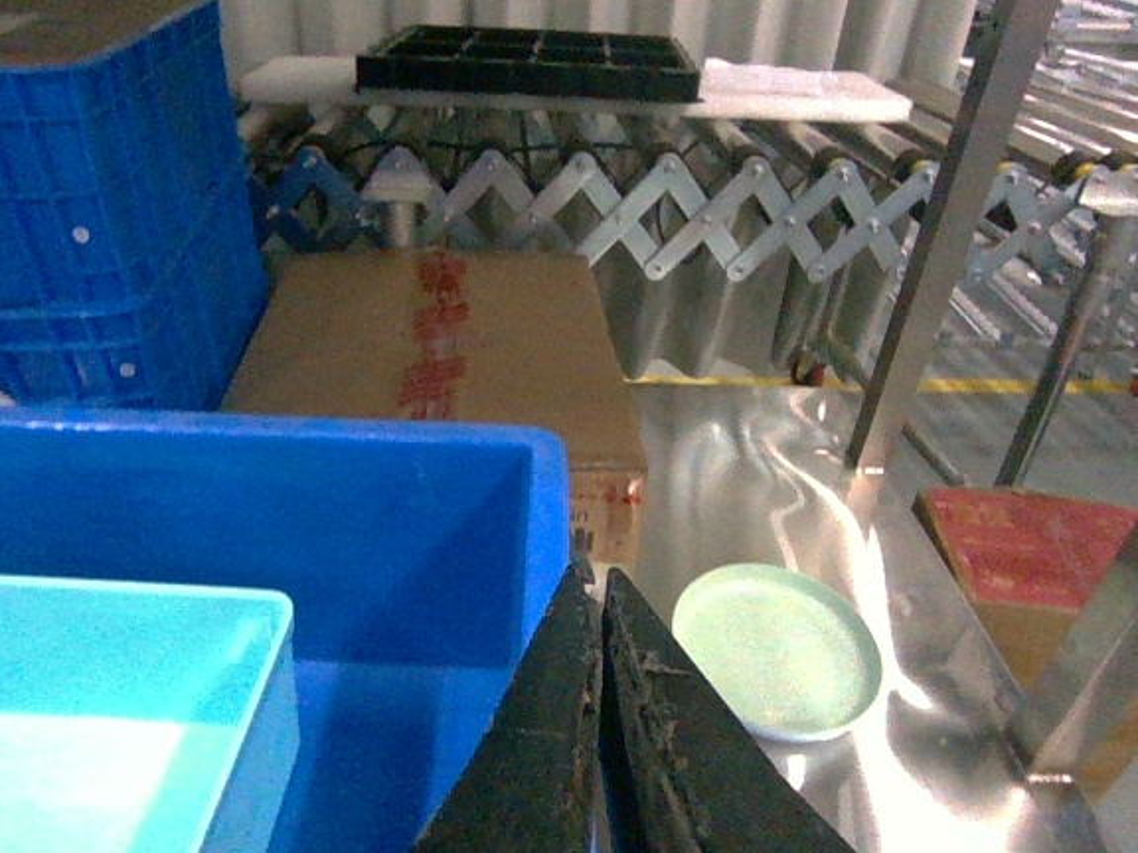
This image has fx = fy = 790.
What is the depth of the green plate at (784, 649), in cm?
70.4
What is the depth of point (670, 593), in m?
0.777
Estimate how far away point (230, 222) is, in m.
0.785
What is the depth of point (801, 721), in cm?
66.0
